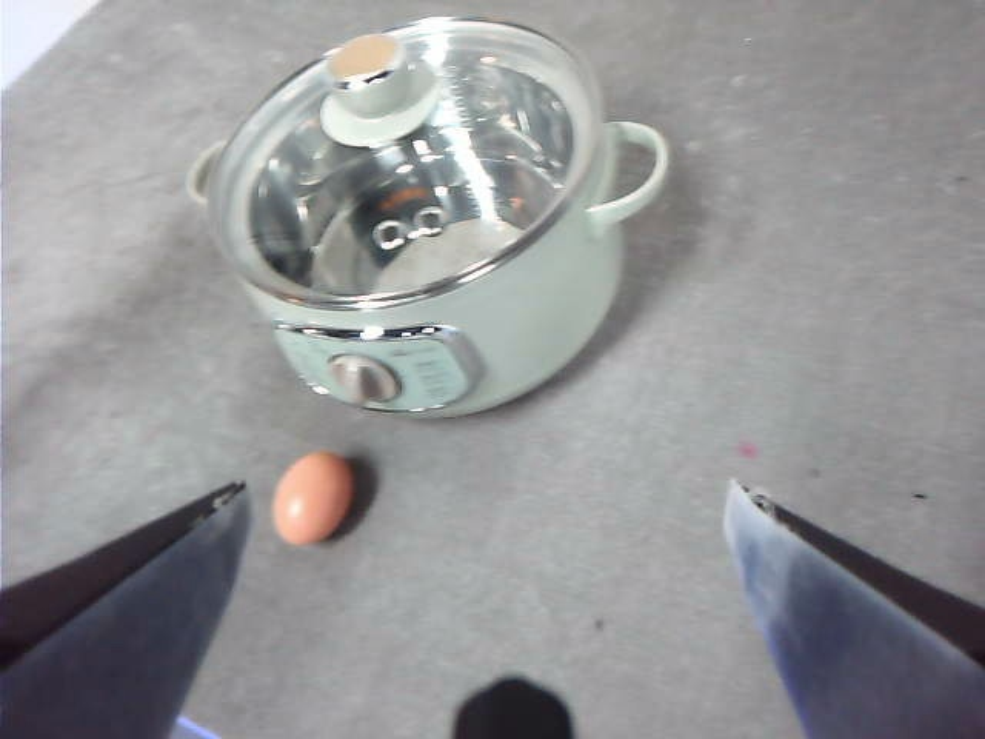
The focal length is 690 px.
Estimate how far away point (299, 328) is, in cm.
37.5
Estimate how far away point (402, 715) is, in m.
0.37
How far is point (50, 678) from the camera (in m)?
0.08
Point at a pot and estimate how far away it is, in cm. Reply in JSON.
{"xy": [508, 316], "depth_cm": 37.1}
